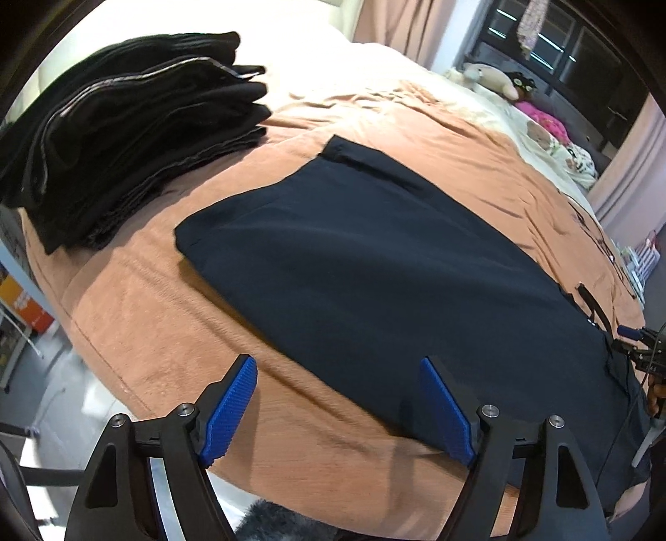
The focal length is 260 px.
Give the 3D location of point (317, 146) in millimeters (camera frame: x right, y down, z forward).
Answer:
(-21, -186, 300)

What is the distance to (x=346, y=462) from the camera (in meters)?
0.111

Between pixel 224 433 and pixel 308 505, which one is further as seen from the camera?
pixel 308 505

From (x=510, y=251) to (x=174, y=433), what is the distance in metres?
0.343

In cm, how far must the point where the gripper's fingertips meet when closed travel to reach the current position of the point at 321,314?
3.0

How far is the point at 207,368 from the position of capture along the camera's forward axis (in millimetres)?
123

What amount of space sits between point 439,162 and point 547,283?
26.7 centimetres

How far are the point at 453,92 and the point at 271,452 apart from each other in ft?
3.576

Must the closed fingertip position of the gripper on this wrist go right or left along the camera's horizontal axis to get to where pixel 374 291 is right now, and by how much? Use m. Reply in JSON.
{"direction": "right", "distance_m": 0.028}

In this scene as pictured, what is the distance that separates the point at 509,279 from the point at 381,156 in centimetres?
19.2

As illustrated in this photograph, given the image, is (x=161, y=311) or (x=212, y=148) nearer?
(x=161, y=311)

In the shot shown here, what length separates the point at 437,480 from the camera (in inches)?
4.34

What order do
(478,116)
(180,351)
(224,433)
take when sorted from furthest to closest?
(478,116), (180,351), (224,433)

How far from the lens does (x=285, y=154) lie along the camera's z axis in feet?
0.895

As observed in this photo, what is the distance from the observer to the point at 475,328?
17.5 centimetres

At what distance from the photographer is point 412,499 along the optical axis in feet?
0.335

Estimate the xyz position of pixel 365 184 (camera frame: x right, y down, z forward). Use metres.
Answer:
(0.032, -0.105, 0.244)

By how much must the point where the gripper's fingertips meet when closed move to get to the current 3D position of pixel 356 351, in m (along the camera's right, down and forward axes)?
(0.013, 0.002, 0.014)

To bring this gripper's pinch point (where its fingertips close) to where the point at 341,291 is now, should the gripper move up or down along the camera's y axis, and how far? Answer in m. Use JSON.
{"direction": "up", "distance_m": 0.032}

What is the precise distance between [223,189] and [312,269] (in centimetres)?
12.8

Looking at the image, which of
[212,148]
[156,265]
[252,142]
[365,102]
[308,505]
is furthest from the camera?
[365,102]

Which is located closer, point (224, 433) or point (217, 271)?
point (224, 433)

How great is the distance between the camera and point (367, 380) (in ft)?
0.446

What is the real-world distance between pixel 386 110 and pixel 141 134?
0.507m

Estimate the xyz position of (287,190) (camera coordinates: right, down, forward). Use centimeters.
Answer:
(-4.1, -8.8, 21.7)

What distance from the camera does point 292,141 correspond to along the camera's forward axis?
0.298 meters

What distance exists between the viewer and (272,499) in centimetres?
9.1
